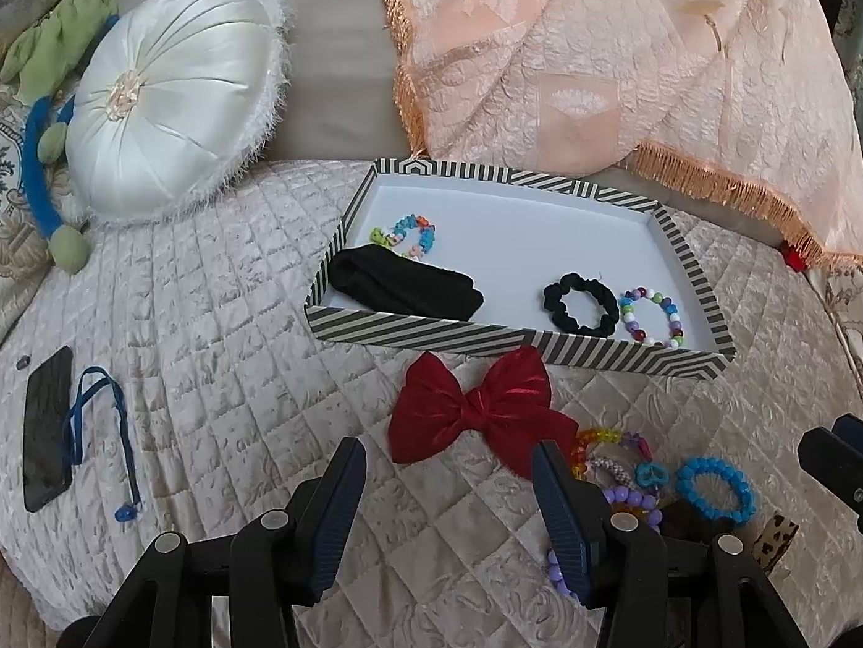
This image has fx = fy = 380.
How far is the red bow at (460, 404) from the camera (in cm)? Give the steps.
True span ~ 10.6 cm
Endpoints: (398, 397), (571, 418)
Span in pixels = sqrt((571 - 398)**2 + (418 - 397)**2) = 174 px
Distance = focal length * true span / span in pixels = 380 * 10.6 / 174 = 23.1 cm
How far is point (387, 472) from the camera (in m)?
0.214
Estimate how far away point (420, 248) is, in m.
0.323
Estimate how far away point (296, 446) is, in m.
0.218
